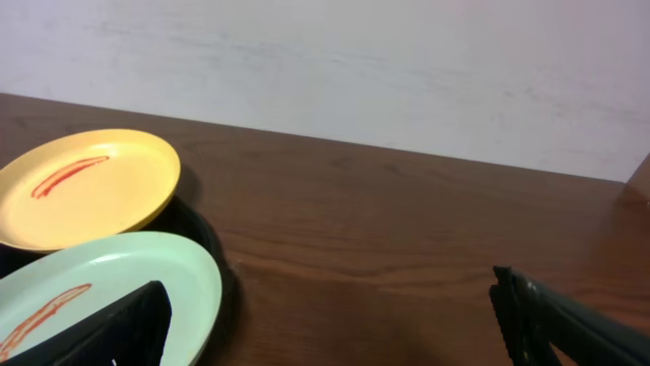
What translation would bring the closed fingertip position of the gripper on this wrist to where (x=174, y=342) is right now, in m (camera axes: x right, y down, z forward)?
(-0.105, 0.079, 0.137)

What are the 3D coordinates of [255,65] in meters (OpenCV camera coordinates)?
(-0.113, -0.196, 0.557)

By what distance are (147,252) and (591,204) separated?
644mm

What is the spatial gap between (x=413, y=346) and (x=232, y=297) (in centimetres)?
16.1

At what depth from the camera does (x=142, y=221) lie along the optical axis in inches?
12.56

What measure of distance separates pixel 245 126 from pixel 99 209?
318 mm

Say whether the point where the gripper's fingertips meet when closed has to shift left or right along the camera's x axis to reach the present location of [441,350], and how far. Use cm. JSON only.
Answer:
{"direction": "right", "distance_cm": 9.9}

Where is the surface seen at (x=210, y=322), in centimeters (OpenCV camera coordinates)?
(-7.8, 9.9, 23.0)

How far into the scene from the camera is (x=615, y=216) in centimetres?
51.0

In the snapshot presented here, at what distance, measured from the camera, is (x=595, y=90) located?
1.808 ft

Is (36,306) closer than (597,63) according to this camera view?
Yes

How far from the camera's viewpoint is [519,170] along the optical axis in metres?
0.612

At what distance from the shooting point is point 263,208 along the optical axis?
407mm

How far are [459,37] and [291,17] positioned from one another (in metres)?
0.267

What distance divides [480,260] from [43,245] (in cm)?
44.4

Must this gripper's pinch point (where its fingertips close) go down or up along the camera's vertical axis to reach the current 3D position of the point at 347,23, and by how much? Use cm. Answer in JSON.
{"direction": "up", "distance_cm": 28.3}

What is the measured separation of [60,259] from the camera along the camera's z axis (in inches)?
10.71

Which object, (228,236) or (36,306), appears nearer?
(36,306)

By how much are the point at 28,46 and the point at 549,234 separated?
871 mm

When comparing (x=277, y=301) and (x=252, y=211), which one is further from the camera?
(x=252, y=211)

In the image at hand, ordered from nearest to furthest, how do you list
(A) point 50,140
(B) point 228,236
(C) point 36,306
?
(C) point 36,306 < (B) point 228,236 < (A) point 50,140

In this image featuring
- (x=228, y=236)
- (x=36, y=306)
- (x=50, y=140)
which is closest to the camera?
(x=36, y=306)

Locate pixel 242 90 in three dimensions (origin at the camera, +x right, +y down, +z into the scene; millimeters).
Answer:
(-141, -160, 580)

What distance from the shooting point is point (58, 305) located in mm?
250

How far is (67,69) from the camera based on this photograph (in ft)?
1.891

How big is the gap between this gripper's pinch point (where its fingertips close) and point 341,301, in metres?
0.221

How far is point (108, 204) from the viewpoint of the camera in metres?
0.347
